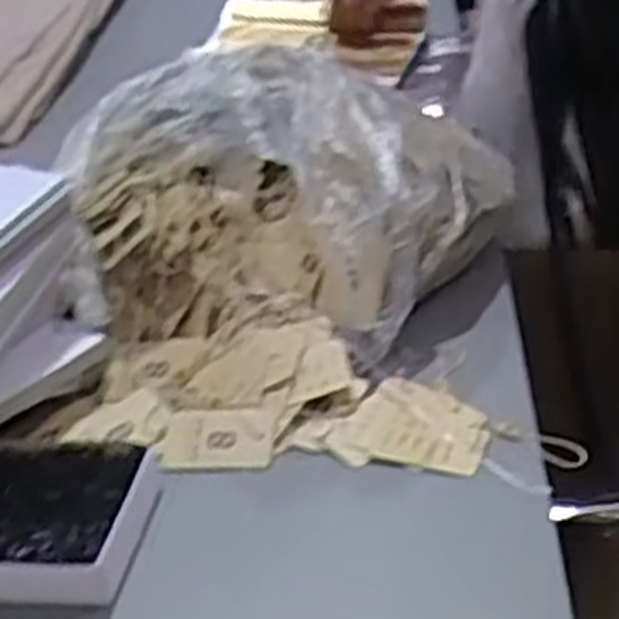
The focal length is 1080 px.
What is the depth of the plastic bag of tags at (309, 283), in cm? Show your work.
Edge pixels: (55, 168), (510, 168)
Real span: about 30.6 cm
Span in the image = 510 - 55 = 455 px
Distance from the camera = focal length * real span / span in the image = 1080 * 30.6 / 455 = 72.6 cm
